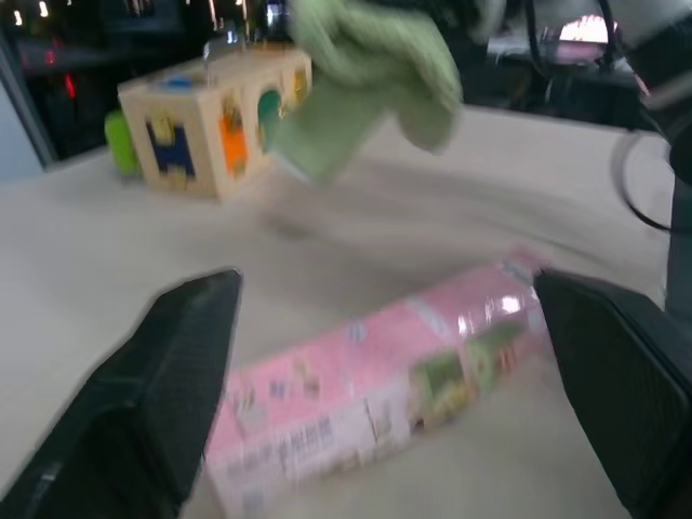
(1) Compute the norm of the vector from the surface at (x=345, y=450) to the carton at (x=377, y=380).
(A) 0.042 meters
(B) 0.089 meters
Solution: (A)
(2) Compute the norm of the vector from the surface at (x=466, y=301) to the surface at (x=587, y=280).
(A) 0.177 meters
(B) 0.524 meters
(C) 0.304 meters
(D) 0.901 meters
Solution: (A)
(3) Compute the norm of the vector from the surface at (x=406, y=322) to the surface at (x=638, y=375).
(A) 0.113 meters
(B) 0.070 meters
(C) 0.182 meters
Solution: (C)
